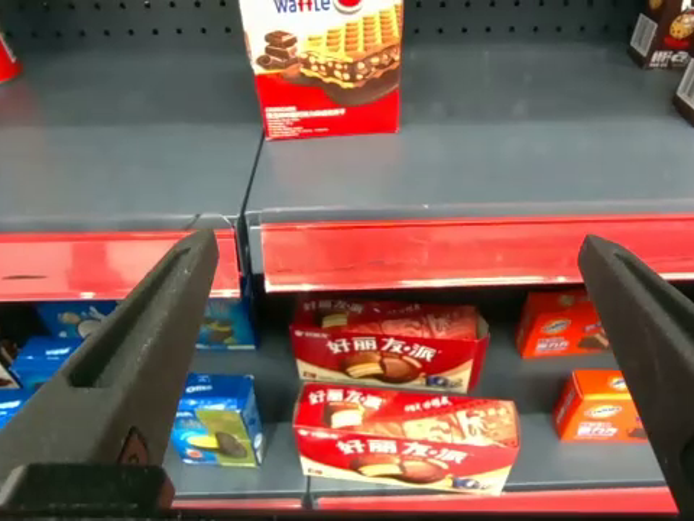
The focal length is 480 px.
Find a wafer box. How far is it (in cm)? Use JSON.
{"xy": [323, 65], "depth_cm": 29.2}
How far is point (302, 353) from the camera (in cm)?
58.8
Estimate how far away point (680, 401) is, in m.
0.083
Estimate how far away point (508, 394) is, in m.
0.609
